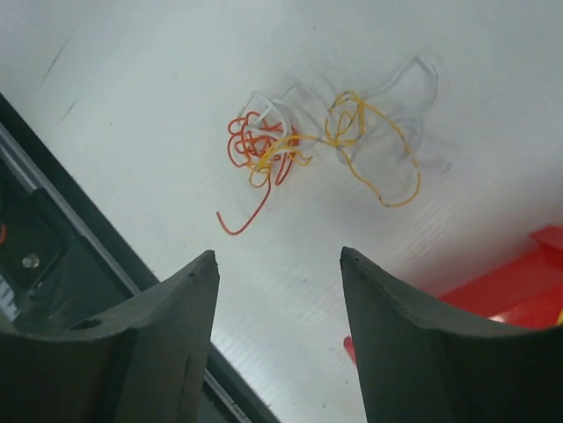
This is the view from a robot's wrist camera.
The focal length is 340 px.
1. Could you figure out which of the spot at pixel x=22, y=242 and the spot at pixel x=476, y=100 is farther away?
The spot at pixel x=22, y=242
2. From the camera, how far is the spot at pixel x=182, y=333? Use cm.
Approximately 9.5 cm
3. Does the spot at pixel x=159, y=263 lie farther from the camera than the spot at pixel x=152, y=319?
Yes
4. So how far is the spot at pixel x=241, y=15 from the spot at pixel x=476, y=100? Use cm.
Approximately 18.0 cm
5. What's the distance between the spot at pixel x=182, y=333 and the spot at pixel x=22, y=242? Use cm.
Approximately 32.8 cm
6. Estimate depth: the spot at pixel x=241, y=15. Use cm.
Approximately 25.9 cm
